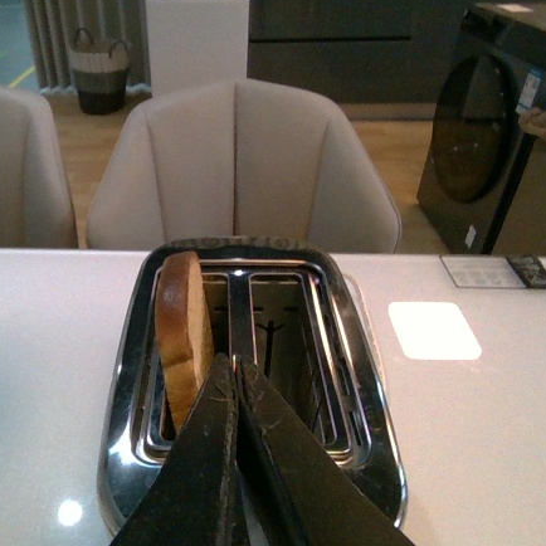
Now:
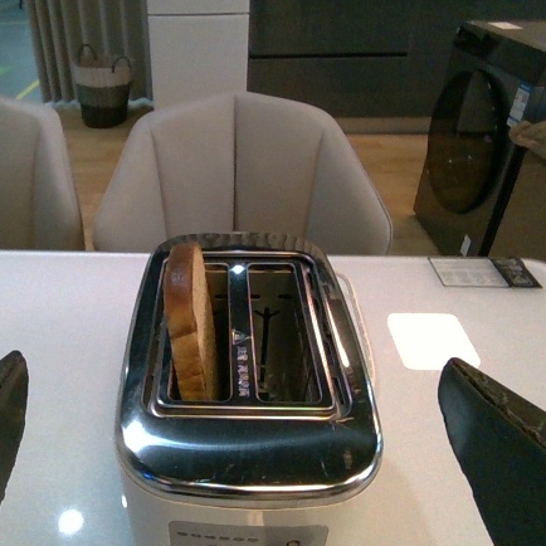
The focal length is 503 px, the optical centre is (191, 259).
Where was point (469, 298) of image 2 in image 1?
[484, 300]
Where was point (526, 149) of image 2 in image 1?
[536, 137]
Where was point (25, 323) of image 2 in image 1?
[13, 328]
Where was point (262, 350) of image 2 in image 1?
[265, 364]
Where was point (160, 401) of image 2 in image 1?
[150, 442]
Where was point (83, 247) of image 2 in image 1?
[76, 243]
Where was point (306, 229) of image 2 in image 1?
[310, 224]
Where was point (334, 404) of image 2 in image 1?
[350, 445]
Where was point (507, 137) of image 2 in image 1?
[516, 125]
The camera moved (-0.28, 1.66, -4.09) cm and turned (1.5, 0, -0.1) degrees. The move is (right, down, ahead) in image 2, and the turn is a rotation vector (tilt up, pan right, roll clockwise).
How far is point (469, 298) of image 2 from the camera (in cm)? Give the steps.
In image 1: (484, 300)
Lens distortion: small
With the camera's turn undone = (484, 300) rotated by (-1.5, 0, 0.1) degrees = (485, 314)
Disparity in x = 485 - 469 = 16 px
Pixels from centre = 485 - 191 = 294 px
Depth = (focal length * move right - pixels from centre * move ahead) / disparity = (503 * (-0.28) - 294 * (-4.09)) / 16 = (-140.84 - (-1202.46)) / 16 = 1061.62 / 16 = 66.4 cm
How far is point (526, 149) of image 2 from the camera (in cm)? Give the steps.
In image 1: (536, 137)
Lens distortion: small
With the camera's turn undone = (536, 137) rotated by (-1.5, 0, 0.1) degrees = (534, 151)
Disparity in x = 534 - 526 = 8 px, too small to triangulate
Depth by eye: about 154.0 cm
